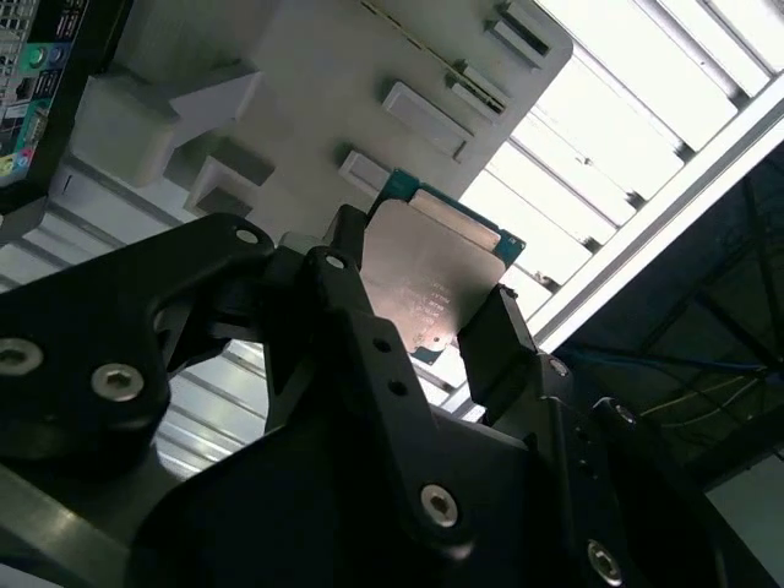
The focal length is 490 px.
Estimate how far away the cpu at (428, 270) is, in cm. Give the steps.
True size: about 4.2 cm
Opposite edges: (366, 225), (478, 307)
Size in pixels = sqrt((478 - 366)^2 + (307 - 225)^2) = 139 px
Distance from the camera = focal length * true size / size in pixels = 490 * 4.2 / 139 = 14.8 cm
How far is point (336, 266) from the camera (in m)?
0.108
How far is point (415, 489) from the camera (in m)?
0.061
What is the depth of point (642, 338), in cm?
130.9
